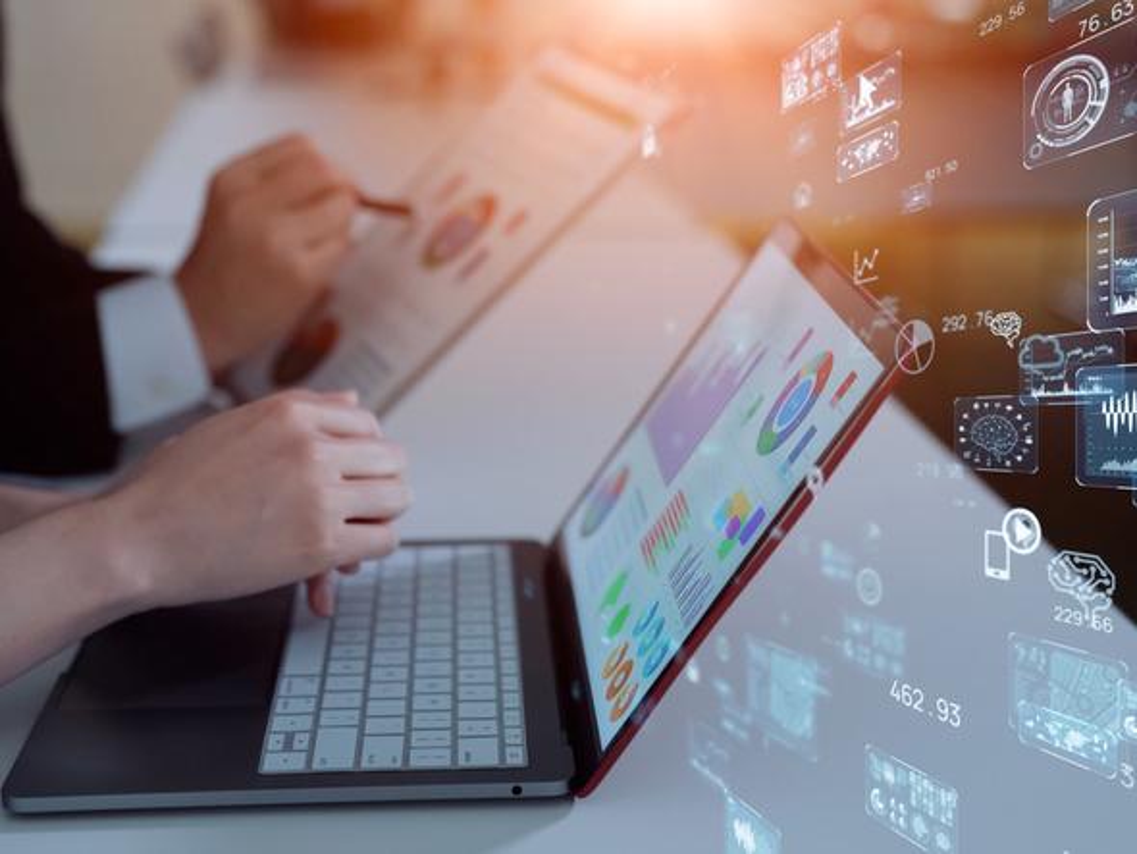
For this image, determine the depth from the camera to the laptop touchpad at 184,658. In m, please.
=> 0.746 m.
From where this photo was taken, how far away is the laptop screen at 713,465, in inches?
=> 27.6 in.
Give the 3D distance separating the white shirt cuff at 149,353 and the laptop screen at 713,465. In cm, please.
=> 52.1 cm.
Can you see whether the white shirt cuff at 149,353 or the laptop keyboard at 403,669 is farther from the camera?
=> The white shirt cuff.
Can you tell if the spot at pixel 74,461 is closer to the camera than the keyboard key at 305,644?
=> No.
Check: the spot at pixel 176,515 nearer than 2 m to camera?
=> Yes.
